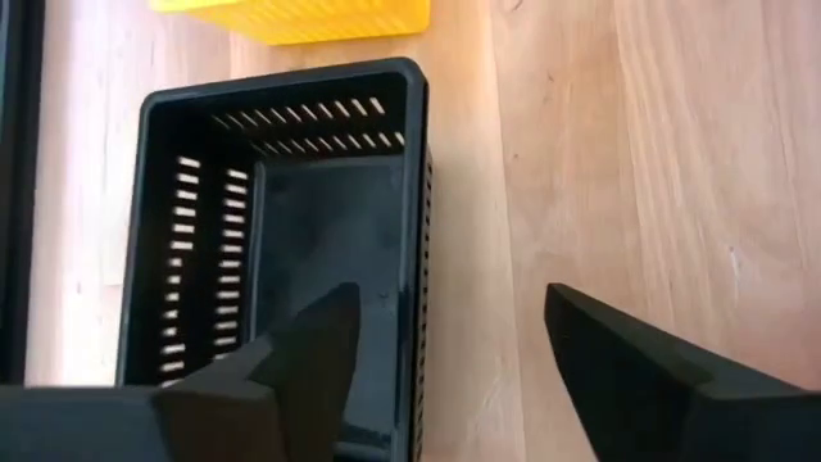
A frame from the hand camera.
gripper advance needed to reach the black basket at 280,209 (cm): 10
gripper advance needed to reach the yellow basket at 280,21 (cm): 10
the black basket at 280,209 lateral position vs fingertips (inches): 3 to the left
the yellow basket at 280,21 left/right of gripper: left
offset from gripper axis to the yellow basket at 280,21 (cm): 7 to the left and 8 up
